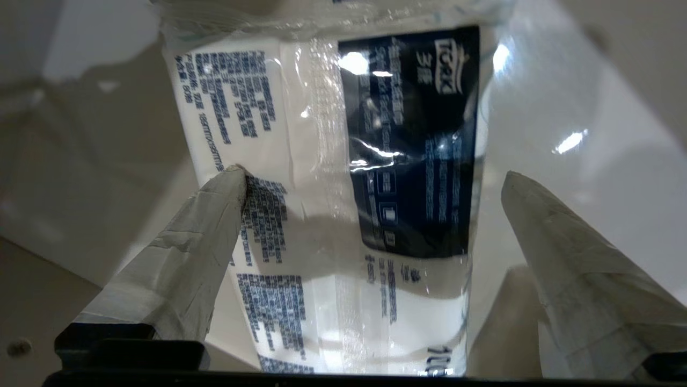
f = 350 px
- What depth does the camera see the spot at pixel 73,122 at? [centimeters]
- roughly 14.8 cm
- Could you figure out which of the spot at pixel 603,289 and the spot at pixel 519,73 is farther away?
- the spot at pixel 519,73
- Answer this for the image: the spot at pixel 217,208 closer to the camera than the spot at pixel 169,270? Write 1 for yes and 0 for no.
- 0
